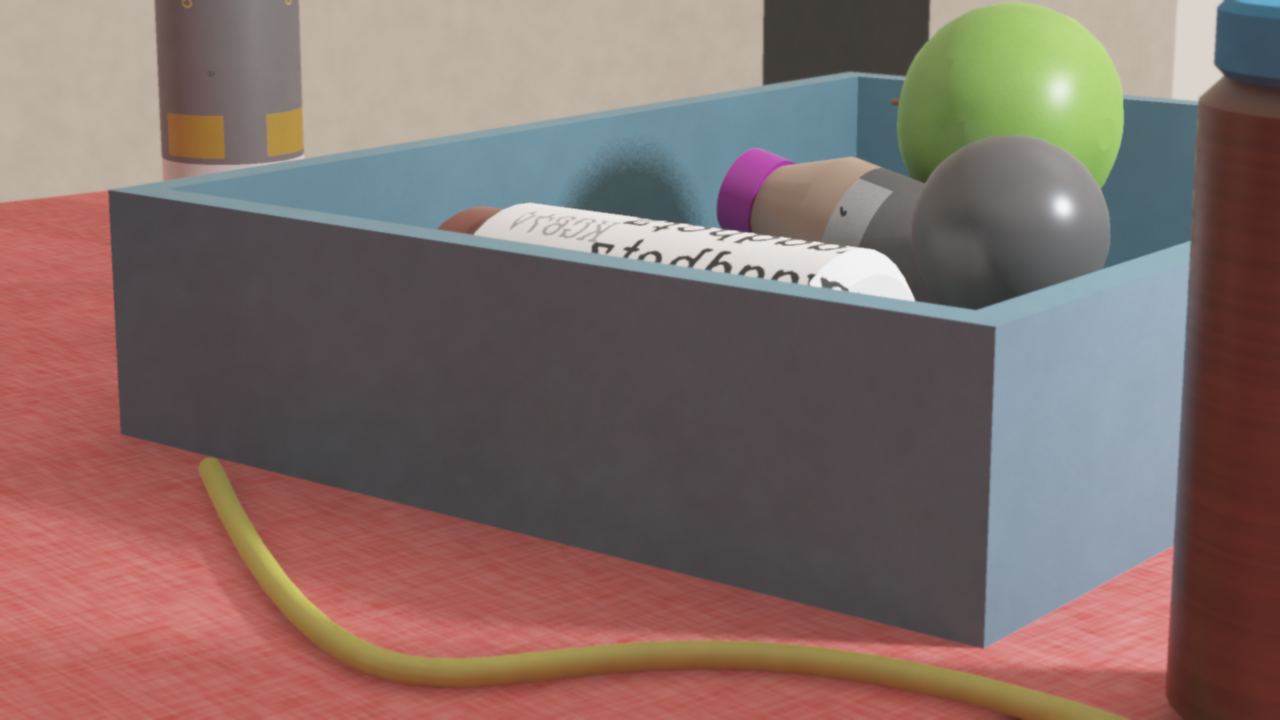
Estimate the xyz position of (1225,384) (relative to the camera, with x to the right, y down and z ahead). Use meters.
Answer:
(0.113, 0.005, 0.455)

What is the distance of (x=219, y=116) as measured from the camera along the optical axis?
0.973m

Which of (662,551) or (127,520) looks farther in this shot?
(127,520)

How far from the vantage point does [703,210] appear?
915mm

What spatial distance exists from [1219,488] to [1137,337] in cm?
11.9

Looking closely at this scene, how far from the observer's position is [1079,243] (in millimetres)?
658

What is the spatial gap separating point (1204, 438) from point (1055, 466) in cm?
8.8

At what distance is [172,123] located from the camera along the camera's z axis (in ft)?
3.222

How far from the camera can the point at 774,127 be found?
0.944m

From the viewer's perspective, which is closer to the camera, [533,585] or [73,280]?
[533,585]

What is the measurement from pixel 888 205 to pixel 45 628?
306 mm

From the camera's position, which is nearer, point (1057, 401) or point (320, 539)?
point (1057, 401)

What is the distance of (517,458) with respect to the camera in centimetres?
61.4

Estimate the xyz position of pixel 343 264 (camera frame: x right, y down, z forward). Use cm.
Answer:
(-8.1, -2.6, 64.1)

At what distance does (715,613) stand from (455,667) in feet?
0.252

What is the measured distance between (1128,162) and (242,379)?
0.397 meters

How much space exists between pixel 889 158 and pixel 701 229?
35.7cm

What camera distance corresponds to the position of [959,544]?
0.534 meters

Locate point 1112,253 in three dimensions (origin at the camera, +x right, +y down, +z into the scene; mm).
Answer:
(186, -42, 929)

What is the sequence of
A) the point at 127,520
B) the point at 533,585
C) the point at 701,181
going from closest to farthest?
the point at 533,585
the point at 127,520
the point at 701,181

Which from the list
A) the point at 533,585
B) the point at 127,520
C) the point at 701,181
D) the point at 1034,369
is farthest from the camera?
the point at 701,181

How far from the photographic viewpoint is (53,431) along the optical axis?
71.8 cm

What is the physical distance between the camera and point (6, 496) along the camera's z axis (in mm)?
651
